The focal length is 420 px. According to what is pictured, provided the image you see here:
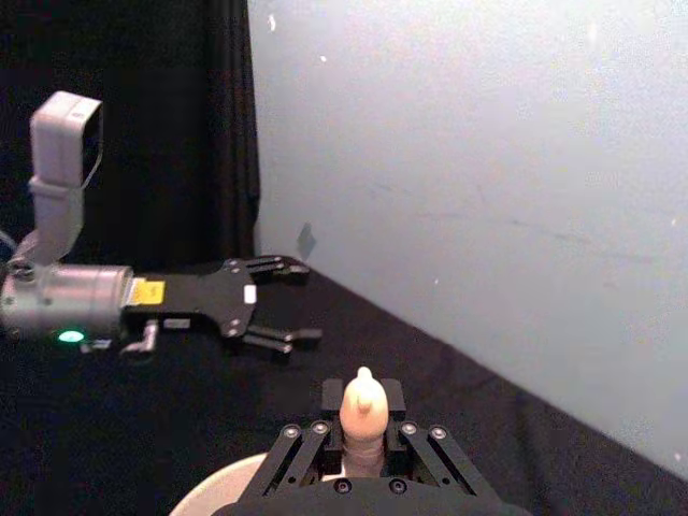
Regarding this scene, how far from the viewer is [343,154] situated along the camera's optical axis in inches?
26.96

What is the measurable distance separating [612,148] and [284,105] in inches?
23.59

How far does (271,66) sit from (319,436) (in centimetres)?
83.7

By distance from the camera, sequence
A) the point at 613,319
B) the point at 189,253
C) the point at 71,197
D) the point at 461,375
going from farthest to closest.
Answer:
the point at 189,253 > the point at 461,375 > the point at 613,319 > the point at 71,197

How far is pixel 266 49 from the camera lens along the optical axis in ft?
2.748

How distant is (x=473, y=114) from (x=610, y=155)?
155mm

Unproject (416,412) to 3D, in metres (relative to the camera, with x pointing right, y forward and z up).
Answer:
(0.074, 0.416, -0.152)

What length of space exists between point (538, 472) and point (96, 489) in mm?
350

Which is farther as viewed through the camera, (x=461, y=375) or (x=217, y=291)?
(x=461, y=375)

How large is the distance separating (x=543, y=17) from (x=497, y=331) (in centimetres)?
32.7

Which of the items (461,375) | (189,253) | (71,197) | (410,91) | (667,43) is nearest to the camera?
(71,197)

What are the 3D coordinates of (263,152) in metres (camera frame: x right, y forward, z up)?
(-0.168, 0.917, 0.230)

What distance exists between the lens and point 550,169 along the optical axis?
1.353ft

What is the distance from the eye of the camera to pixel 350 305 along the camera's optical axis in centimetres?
65.5

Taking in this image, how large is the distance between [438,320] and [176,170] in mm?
656

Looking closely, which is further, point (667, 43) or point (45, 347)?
point (45, 347)

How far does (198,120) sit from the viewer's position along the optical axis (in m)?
0.909

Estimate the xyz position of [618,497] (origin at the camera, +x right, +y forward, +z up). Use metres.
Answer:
(0.216, 0.326, -0.186)

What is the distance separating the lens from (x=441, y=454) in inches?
4.94

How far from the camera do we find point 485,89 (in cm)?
45.7

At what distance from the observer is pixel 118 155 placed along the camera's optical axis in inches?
33.14

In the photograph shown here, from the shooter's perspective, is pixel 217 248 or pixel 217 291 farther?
pixel 217 248

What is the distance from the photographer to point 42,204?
0.248 m
